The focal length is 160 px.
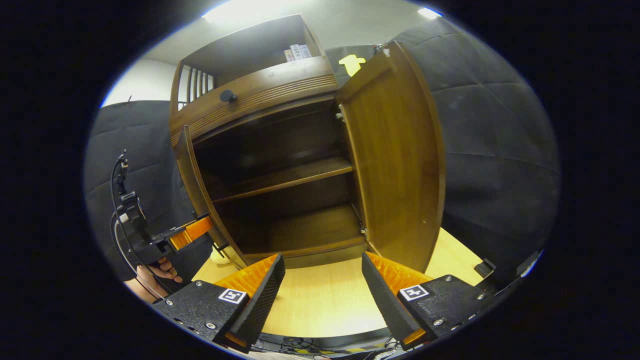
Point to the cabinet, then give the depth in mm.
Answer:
[260,95], 325 mm

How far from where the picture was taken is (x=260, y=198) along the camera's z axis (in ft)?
2.544

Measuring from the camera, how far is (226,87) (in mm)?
312

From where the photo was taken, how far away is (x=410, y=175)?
18.4 centimetres

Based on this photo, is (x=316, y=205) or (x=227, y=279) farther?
(x=316, y=205)

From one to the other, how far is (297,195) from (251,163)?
28.7 centimetres

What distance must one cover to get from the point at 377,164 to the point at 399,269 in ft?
0.705

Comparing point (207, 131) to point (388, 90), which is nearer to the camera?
point (388, 90)

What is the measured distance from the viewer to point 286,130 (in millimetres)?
663

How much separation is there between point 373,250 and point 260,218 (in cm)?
61.2

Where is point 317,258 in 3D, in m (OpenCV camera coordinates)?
(-0.014, 0.315, 0.540)

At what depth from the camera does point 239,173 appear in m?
0.699

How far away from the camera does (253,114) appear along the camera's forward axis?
1.128 feet

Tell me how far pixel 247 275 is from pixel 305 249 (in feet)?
1.434

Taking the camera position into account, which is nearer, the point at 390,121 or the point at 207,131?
the point at 390,121

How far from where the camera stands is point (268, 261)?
125 mm

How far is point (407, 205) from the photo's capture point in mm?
209

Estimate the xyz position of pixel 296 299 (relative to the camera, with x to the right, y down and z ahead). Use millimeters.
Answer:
(-78, 413, 373)
